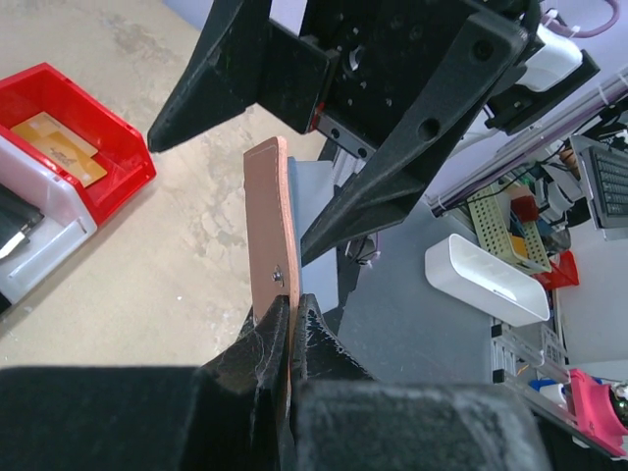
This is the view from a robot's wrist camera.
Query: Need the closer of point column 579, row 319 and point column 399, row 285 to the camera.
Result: point column 399, row 285
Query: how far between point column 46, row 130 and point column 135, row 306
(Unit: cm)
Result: 27.1
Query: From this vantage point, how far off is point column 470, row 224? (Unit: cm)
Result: 107.1
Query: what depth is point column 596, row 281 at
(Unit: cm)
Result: 281.1
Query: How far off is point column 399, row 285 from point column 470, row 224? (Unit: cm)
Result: 41.6
